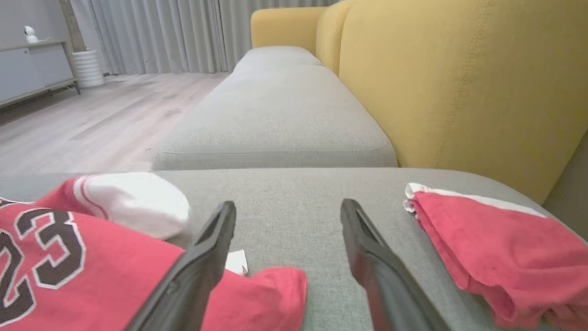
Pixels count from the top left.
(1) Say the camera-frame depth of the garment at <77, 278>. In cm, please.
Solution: It's roughly 17.0 centimeters from the lens.
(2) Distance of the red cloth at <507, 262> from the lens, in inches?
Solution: The camera is 6.8 inches from the red cloth at <507, 262>.
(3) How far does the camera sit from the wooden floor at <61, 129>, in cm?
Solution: About 169.0 centimeters.
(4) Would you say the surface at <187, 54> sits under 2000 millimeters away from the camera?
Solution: No.
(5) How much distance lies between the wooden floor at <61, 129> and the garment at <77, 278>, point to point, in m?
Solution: The distance is about 2.097 meters.
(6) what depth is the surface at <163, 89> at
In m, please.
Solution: Roughly 2.687 meters.
